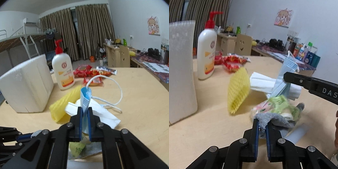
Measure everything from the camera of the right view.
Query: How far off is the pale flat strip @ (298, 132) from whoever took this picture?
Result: About 16.3 cm.
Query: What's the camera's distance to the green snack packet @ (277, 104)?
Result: 15.4 cm from the camera.
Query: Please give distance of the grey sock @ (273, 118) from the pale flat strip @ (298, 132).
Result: roughly 9.8 cm
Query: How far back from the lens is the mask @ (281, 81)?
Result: About 17.3 cm from the camera.
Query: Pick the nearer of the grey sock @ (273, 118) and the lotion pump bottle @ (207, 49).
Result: The nearer one is the grey sock.
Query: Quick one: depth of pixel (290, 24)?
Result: That's 111.1 cm.
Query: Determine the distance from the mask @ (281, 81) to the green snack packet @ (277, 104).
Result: 4.5 cm
